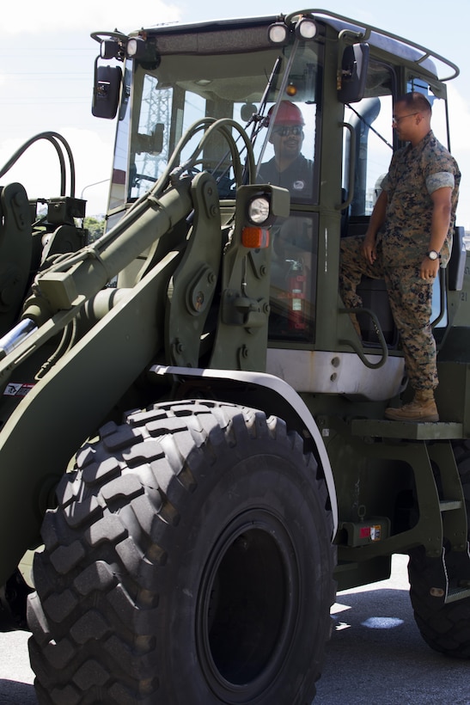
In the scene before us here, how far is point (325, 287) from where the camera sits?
5.22 m

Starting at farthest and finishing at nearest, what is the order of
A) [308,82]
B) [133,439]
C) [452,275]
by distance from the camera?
[452,275] > [308,82] > [133,439]

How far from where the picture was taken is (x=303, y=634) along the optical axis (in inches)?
159

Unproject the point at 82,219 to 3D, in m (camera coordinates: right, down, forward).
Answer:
(-0.93, -0.81, 5.87)

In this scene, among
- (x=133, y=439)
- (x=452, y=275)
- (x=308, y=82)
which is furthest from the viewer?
(x=452, y=275)

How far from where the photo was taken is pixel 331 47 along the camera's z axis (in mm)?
5176

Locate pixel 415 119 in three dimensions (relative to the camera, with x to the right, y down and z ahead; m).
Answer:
(1.04, -1.34, 5.56)

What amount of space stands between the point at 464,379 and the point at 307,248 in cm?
132

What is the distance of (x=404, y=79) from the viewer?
582cm

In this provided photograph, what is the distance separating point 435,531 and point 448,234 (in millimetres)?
1688

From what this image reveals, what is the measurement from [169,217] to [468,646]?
3346mm

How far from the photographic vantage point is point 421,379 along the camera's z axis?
559 centimetres

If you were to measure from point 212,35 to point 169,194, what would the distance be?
4.64 ft

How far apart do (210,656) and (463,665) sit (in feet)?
9.75

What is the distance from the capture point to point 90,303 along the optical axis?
426 cm

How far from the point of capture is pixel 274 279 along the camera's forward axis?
5.11 meters

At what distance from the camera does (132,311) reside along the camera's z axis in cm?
401

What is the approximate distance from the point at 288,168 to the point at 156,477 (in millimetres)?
2418

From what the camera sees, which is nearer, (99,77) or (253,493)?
(253,493)

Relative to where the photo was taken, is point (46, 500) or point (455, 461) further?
point (455, 461)

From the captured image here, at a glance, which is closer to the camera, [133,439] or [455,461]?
[133,439]

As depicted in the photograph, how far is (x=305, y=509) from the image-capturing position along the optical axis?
4039 millimetres

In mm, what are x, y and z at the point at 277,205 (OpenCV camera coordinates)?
(195, -666, 4383)
